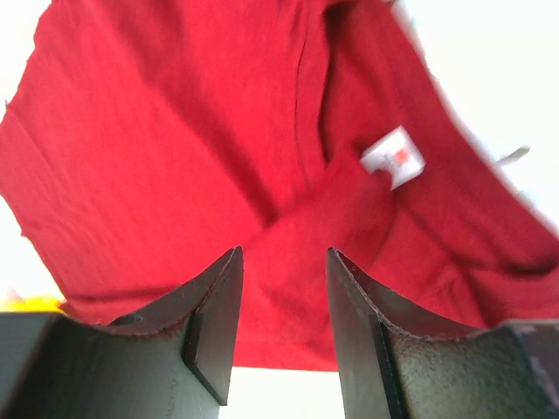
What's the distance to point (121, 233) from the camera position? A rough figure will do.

0.38 m

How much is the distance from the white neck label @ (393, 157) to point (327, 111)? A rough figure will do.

0.05 m

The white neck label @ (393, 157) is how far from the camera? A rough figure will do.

0.18 m

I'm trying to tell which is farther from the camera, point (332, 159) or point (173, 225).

point (173, 225)

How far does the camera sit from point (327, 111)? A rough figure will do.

0.20 m

